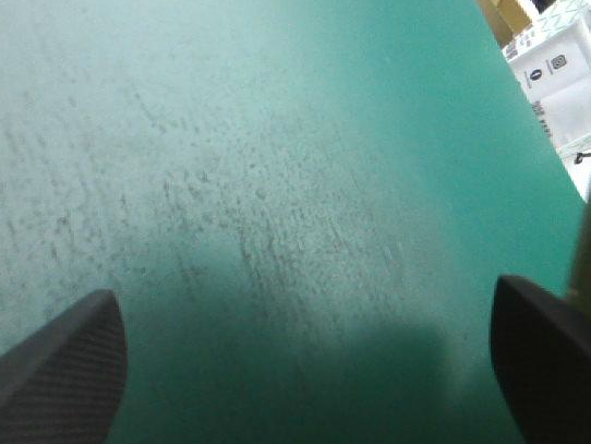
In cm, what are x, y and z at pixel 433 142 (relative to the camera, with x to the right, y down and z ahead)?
(16.0, -9.2, 61.8)

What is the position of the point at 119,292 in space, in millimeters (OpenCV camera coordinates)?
(-104, 41, 325)

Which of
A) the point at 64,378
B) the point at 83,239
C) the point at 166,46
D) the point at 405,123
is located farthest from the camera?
the point at 405,123

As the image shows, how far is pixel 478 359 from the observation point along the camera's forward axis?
509mm

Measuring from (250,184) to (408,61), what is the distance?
0.34 metres

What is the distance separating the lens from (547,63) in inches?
36.00

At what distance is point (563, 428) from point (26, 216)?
0.961ft

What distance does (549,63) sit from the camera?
0.91m

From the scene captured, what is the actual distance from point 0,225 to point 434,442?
1.130 ft

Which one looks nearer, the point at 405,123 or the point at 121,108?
the point at 121,108

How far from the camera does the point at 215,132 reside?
41.9cm

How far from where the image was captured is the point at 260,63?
0.48 meters

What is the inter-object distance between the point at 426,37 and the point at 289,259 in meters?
0.45

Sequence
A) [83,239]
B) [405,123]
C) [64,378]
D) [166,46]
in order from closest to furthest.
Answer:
[64,378], [83,239], [166,46], [405,123]

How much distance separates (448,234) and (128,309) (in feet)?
1.16

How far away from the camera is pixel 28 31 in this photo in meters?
0.35

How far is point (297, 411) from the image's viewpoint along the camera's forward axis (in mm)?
369

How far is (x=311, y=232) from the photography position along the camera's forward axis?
1.450 ft

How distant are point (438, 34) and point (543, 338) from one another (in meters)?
0.72

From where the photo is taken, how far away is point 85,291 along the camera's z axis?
31.3 centimetres

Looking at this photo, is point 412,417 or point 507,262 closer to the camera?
point 412,417

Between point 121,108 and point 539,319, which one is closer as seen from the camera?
point 539,319

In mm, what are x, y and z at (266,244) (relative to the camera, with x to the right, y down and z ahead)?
(-22, 17, 408)
